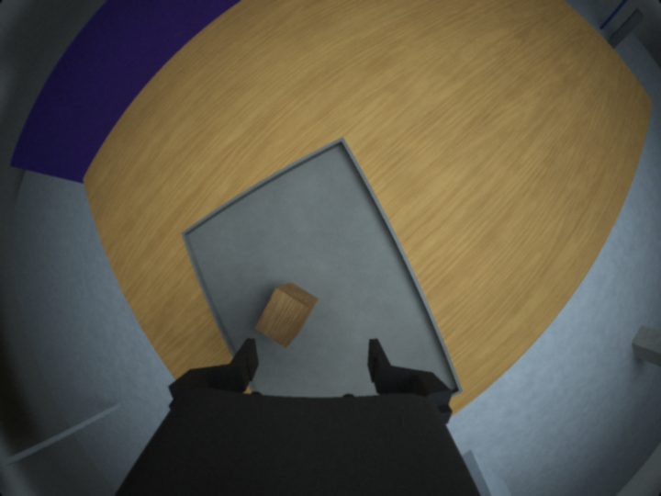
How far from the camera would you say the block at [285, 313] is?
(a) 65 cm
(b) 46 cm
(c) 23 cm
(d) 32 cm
(c) 23 cm
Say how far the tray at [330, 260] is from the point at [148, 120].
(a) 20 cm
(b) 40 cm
(b) 40 cm
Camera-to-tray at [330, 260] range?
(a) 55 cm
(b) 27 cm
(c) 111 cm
(b) 27 cm
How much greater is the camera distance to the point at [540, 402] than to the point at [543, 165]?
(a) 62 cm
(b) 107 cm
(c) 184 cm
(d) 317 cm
(a) 62 cm
